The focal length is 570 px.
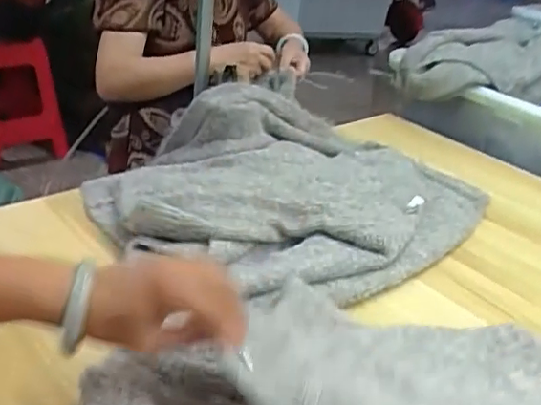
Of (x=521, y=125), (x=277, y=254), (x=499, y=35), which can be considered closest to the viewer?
(x=277, y=254)

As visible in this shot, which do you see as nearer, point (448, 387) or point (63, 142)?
point (448, 387)

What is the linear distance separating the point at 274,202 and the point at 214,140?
16.8cm

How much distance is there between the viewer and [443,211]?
796mm

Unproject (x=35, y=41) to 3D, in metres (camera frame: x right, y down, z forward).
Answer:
(-0.793, -0.544, 1.934)

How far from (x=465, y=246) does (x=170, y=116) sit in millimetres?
631

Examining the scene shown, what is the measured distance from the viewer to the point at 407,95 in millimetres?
1298

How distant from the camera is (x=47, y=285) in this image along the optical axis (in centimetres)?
39.6

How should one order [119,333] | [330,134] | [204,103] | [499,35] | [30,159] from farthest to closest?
[30,159], [499,35], [330,134], [204,103], [119,333]

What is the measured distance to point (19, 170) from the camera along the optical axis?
2.194 metres

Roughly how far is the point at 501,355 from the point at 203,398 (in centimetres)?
26.3

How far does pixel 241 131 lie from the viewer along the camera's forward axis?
2.680 ft

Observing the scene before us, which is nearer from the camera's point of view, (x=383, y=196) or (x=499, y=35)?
(x=383, y=196)

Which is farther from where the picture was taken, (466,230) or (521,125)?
(521,125)

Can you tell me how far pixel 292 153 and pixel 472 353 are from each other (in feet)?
1.378

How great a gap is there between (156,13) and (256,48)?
0.611 feet

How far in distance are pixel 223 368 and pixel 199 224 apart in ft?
0.842

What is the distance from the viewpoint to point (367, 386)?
16.31 inches

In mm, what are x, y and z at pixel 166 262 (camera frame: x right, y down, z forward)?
(-76, 44, 419)

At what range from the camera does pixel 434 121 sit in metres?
1.261

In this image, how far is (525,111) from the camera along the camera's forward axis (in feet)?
3.418

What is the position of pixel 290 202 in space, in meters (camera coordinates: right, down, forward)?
(0.024, 0.001, 0.705)

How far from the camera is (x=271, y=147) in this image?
0.843m
